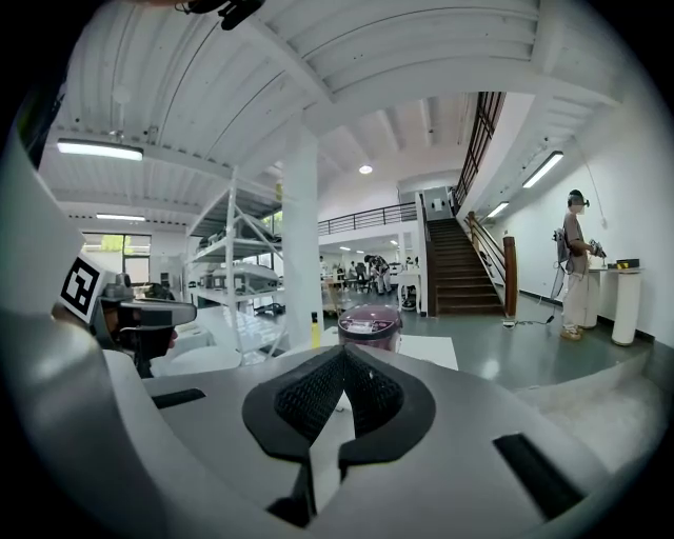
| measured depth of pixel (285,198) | 1.3 m |
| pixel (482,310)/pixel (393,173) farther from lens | Pixel (393,173) |
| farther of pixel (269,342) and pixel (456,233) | Pixel (456,233) |
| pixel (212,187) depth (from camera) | 2.3 m |
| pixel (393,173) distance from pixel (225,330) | 8.0 m |
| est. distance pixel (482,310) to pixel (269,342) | 3.2 m |
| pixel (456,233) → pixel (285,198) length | 5.3 m |
